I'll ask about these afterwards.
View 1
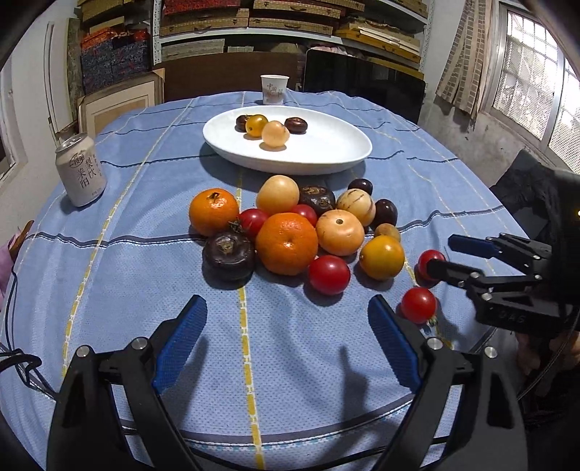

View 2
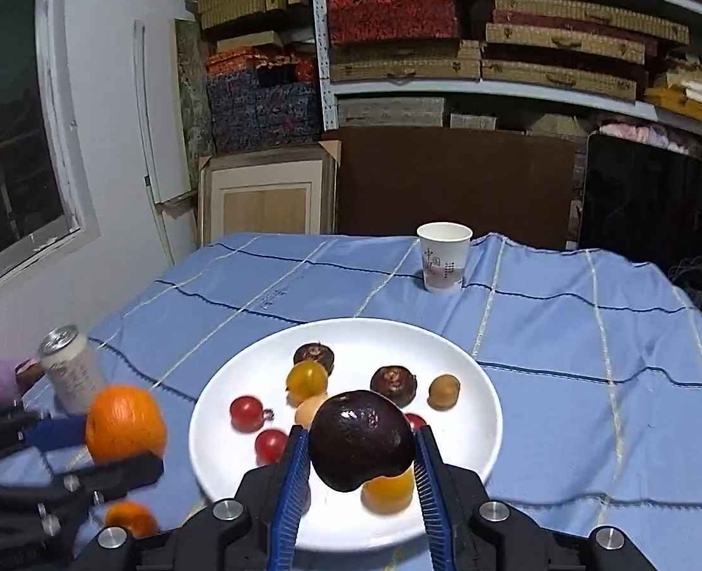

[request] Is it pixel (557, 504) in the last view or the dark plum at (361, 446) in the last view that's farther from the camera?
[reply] Pixel (557, 504) in the last view
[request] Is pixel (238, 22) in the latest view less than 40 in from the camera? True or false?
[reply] False
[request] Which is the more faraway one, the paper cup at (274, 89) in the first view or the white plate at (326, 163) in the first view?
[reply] The paper cup
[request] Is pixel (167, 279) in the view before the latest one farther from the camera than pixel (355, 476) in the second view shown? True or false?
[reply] True
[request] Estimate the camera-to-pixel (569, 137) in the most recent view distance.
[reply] Approximately 44.1 in
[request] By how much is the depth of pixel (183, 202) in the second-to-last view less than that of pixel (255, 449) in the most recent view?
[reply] 2.2 in
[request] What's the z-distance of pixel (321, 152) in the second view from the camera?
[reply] Approximately 54.5 in
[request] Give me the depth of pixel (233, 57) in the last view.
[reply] Approximately 57.9 in
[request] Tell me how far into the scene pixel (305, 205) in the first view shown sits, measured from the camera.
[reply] Approximately 8.0 in
